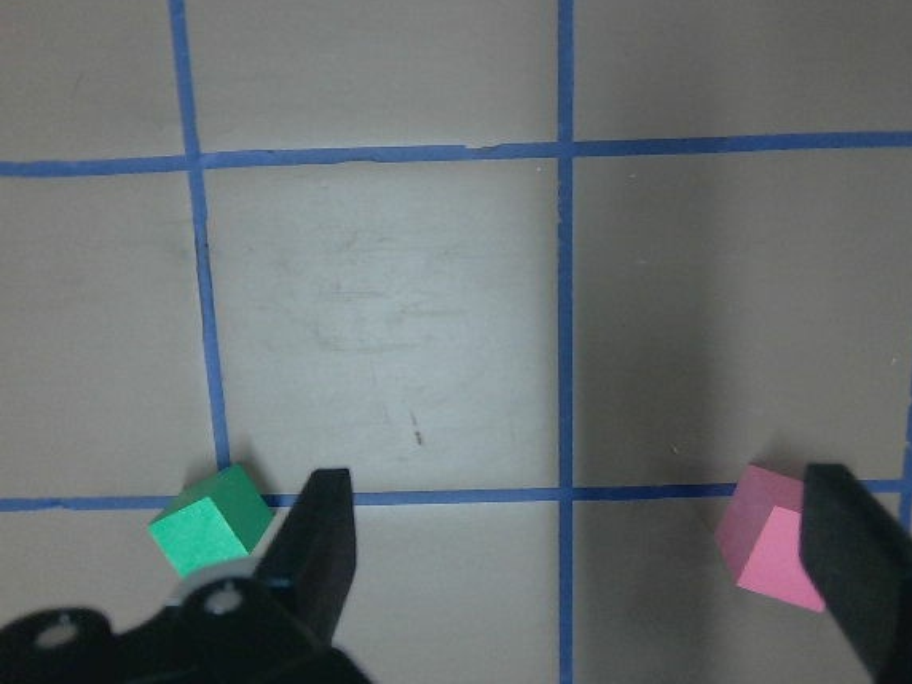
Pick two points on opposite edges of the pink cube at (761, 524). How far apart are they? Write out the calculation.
Physical size ~ 8.5 cm
Edges: (751, 465), (775, 597)
Size in the image = sqrt((775 - 751)**2 + (597 - 465)**2) = 134 px
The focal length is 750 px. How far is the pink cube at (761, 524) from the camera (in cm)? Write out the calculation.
Depth = focal length * physical size / size in the image = 750 * 8.5 / 134 = 47.6 cm
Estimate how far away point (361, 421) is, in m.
0.519
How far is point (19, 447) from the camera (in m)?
0.526
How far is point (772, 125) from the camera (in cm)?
47.2
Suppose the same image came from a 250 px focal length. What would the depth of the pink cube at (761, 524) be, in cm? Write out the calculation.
Depth = focal length * physical size / size in the image = 250 * 8.5 / 134 = 15.9 cm
